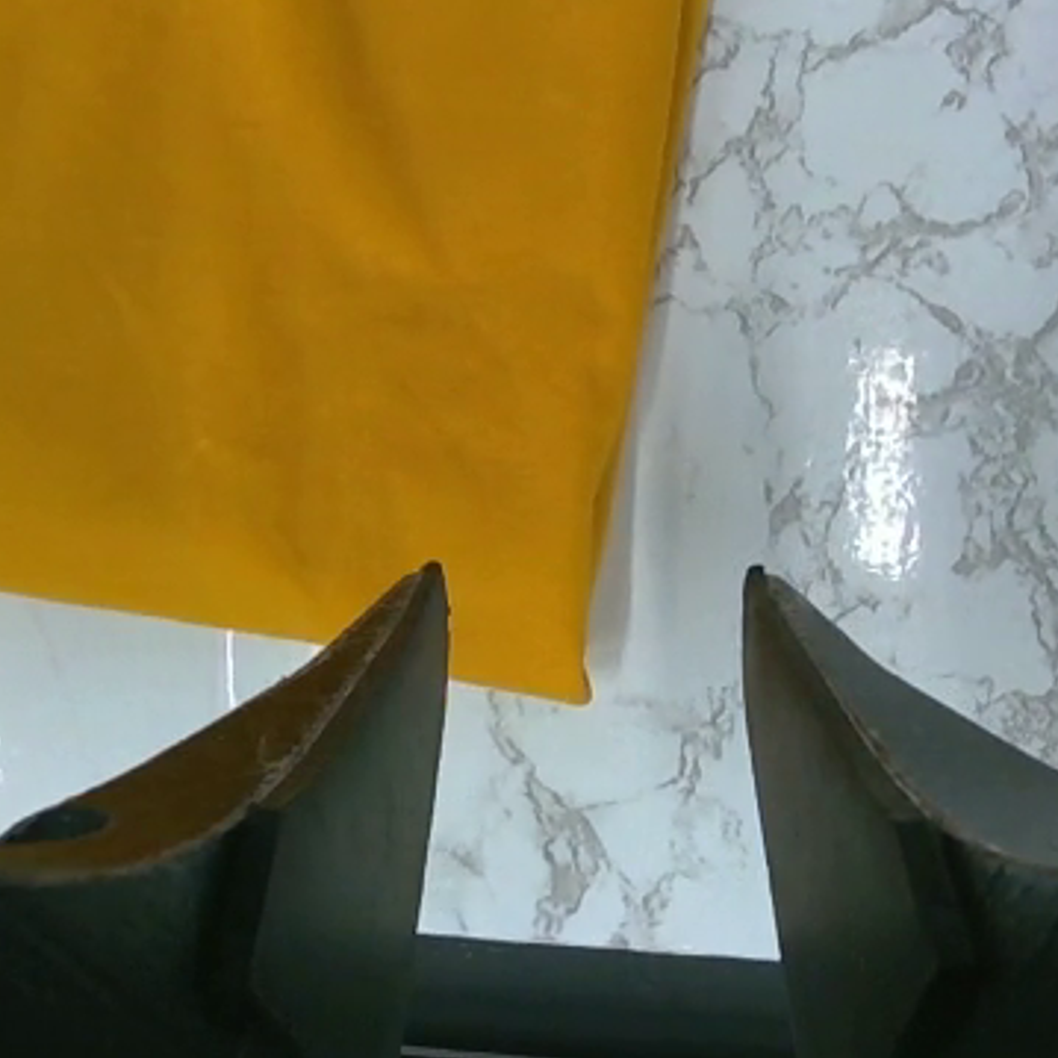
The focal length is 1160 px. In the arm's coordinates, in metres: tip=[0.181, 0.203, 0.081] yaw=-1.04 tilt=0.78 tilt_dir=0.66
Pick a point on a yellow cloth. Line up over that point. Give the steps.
Yellow cloth: at (178, 113)
Where the gripper would land: (642, 514)
Offset right in the picture ≈ -0.083 m
Offset up in the picture ≈ 0.074 m
Picture right, in the arm's axes = (cos(yaw), sin(yaw)) = (cos(-1.04), sin(-1.04)) = (0.506, -0.862)
Picture up, in the arm's axes = (-sin(yaw), cos(yaw)) = (0.862, 0.506)
Move = offset right × picture right + offset up × picture up = -0.083 × (0.506, -0.862) + 0.074 × (0.862, 0.506) = (0.022, 0.109) m
Target = tip + move = (0.181, 0.203) + (0.022, 0.109) = (0.203, 0.312) m
Distance to move = √(0.022² + 0.109²) = 0.111 m
Lined up before the move (within 0.02 m)? 0.111 ≥ 0.02, so no
